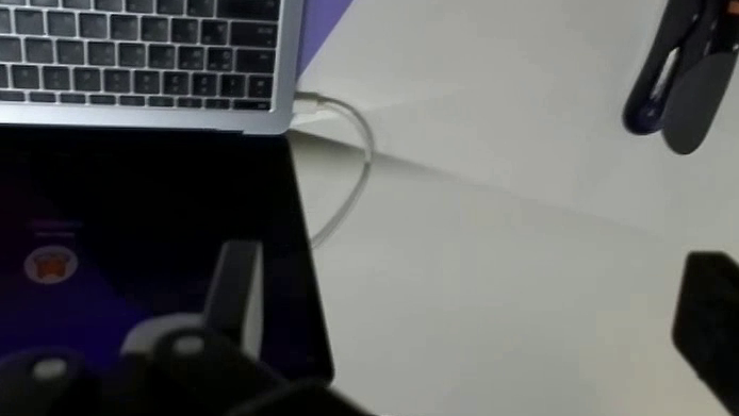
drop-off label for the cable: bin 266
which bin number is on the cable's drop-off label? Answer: bin 266
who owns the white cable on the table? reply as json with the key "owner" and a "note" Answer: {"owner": null, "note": "can't tell from the photo who owns the cable"}
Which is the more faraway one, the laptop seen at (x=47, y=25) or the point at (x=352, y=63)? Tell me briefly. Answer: The point at (x=352, y=63) lies farther out.
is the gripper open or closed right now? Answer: it's open
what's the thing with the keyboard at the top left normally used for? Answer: it's used for computer work like typing, browsing and running programs.
